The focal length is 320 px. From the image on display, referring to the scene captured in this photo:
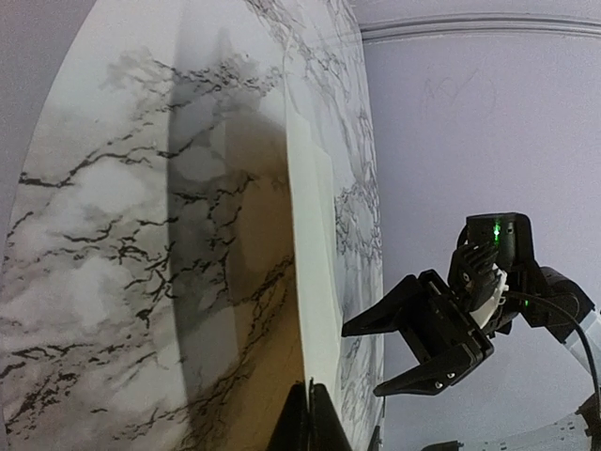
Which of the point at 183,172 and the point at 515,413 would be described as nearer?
the point at 183,172

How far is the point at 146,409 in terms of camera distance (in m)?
0.073

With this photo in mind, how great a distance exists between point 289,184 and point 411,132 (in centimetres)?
45.6

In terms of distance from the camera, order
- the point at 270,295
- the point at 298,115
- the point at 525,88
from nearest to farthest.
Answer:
the point at 270,295 < the point at 298,115 < the point at 525,88

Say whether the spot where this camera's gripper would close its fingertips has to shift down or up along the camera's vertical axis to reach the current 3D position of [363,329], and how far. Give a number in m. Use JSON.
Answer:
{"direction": "down", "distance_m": 0.030}

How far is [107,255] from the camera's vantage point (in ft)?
0.224

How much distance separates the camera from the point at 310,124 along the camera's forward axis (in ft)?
0.705

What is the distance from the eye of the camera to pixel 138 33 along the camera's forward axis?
0.074m

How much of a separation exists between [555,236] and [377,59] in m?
0.487

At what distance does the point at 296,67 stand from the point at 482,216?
233mm

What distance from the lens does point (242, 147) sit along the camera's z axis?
0.131 m

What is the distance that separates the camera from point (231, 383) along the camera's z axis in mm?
113

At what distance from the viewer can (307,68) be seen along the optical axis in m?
0.213

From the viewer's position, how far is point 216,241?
112mm

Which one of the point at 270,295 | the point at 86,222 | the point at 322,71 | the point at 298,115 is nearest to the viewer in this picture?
the point at 86,222

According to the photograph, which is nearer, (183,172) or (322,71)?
(183,172)

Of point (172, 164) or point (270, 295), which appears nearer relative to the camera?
point (172, 164)

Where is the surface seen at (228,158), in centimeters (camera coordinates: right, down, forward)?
(-3.1, -2.9, 12.1)

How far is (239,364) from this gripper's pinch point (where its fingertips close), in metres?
0.039

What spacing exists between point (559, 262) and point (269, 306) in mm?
579

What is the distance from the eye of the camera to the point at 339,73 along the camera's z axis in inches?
12.14

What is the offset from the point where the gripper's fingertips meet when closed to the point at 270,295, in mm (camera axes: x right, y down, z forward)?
(-18, -23, 56)

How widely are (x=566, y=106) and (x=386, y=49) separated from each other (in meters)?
0.385

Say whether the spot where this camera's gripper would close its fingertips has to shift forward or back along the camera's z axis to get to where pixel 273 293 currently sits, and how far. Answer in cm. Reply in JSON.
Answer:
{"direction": "forward", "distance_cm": 5.9}

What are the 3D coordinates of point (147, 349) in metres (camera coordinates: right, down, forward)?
(-0.044, 0.033, 0.077)

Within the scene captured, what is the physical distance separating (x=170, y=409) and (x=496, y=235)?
12.17 inches

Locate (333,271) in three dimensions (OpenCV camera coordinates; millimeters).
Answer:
(22, 31, 248)
